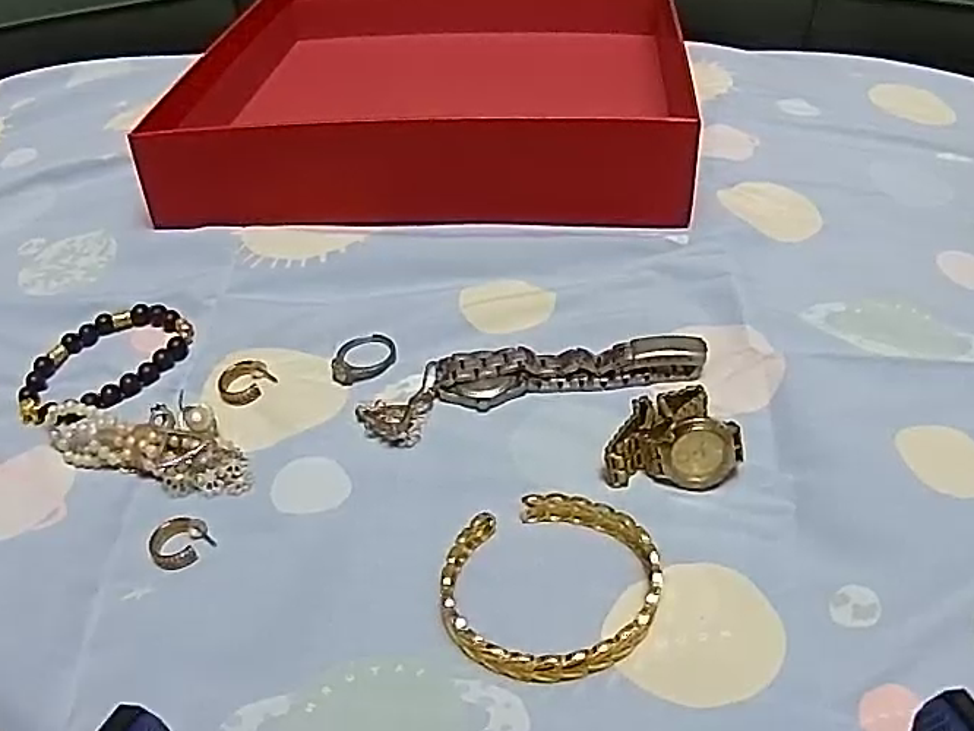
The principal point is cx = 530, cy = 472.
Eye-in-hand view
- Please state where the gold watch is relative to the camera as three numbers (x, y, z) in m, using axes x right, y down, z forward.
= (0.041, -0.001, 0.277)
